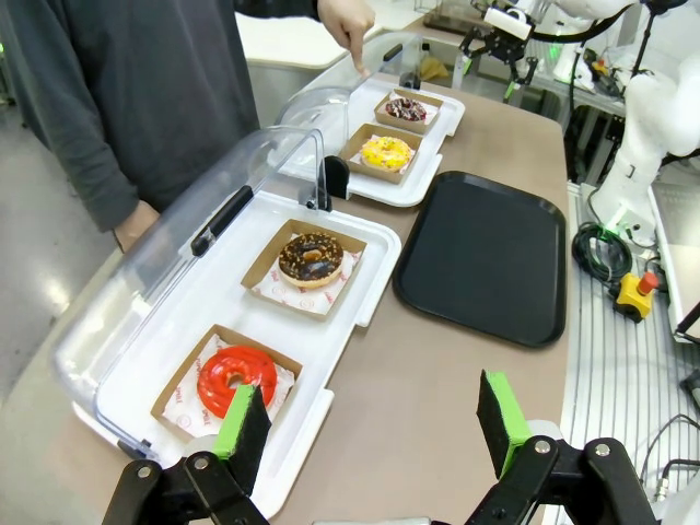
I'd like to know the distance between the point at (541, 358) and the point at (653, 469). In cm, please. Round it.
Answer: About 34 cm
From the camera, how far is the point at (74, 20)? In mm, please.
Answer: About 375 mm
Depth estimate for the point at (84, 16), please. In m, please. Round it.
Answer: About 0.38 m
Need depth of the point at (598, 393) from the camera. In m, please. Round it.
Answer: About 0.59 m
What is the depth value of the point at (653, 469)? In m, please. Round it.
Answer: About 0.47 m
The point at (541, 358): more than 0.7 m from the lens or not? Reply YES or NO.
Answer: NO
